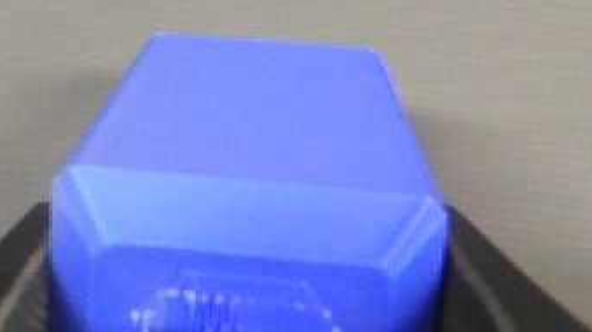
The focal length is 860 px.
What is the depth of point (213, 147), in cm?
11.7
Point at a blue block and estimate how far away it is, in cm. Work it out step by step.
Position in the image: (250, 229)
Endpoints: (50, 266), (441, 271)
Apparent size = sqrt((441 - 50)**2 + (271 - 266)**2) = 391 px
Actual size ~ 4.6 cm
Depth = focal length * actual size / apparent size = 860 * 4.6 / 391 = 10.1 cm
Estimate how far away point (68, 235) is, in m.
0.10
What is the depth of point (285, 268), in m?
0.10
